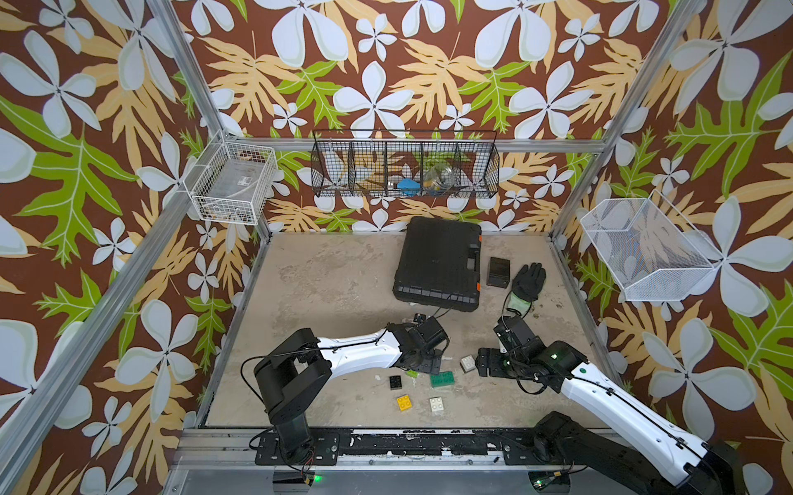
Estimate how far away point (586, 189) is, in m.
1.06
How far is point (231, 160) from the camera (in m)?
0.95
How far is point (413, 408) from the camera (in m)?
0.81
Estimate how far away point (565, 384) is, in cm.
52.9
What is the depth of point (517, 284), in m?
1.06
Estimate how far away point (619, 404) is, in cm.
47.6
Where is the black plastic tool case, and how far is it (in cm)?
(439, 255), 108.5 cm
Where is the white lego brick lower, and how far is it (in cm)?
(436, 406), 80.4 cm
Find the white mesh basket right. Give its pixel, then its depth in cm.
(649, 253), 80.4 cm
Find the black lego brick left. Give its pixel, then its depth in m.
(395, 382), 0.845 m
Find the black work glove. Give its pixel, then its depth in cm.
(526, 285), 105.5 cm
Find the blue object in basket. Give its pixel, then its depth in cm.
(409, 187), 95.5 cm
